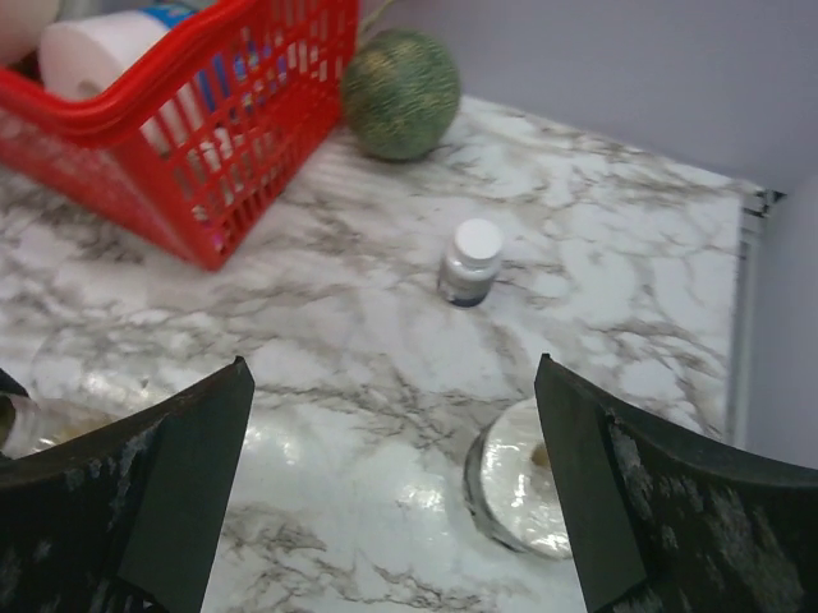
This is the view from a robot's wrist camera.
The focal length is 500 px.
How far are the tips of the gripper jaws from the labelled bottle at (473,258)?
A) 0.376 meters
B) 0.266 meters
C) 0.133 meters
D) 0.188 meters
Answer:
B) 0.266 meters
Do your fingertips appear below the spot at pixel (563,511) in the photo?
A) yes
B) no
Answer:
B) no
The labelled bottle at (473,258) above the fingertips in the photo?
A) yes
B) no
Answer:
A) yes
